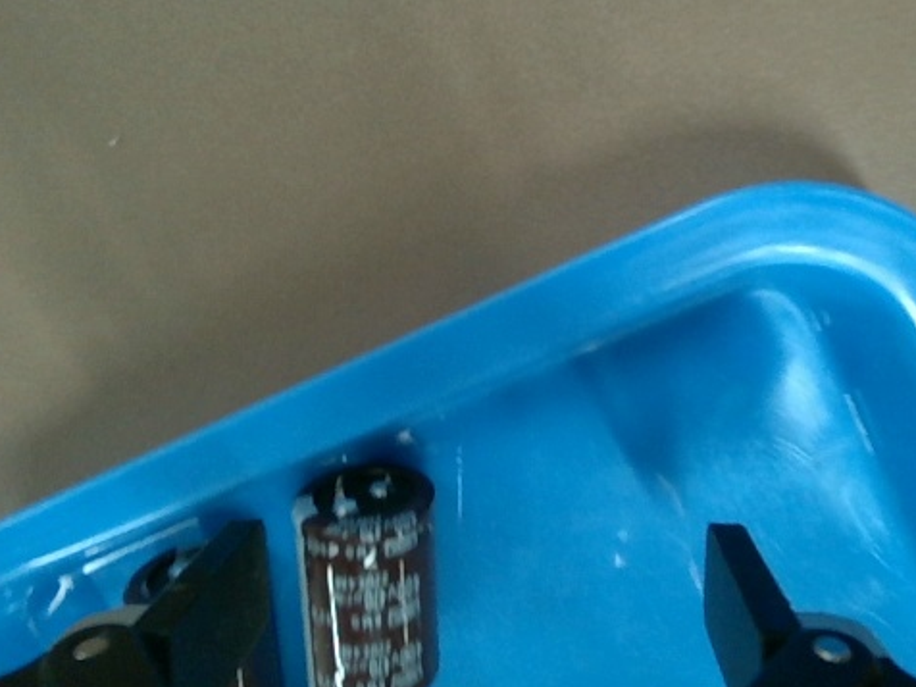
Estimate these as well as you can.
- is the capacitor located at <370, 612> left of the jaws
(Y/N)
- Y
